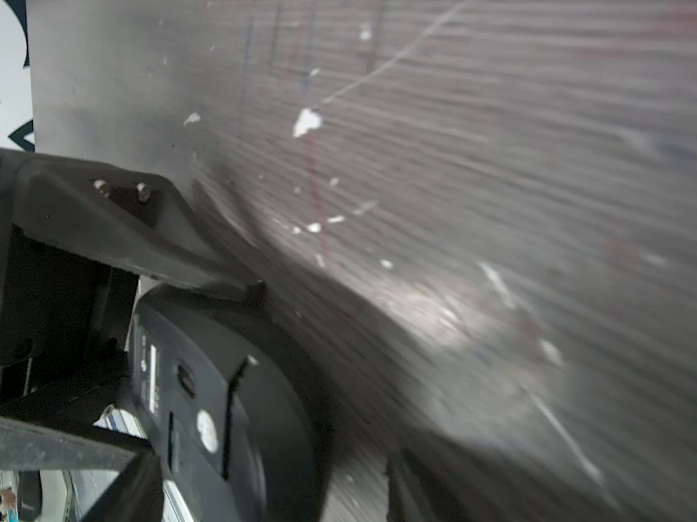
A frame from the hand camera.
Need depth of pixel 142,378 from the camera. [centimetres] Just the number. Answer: 13.0
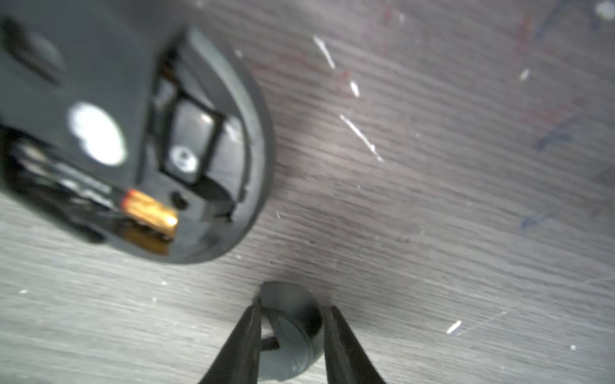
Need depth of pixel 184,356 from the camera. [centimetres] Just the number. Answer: 10.8
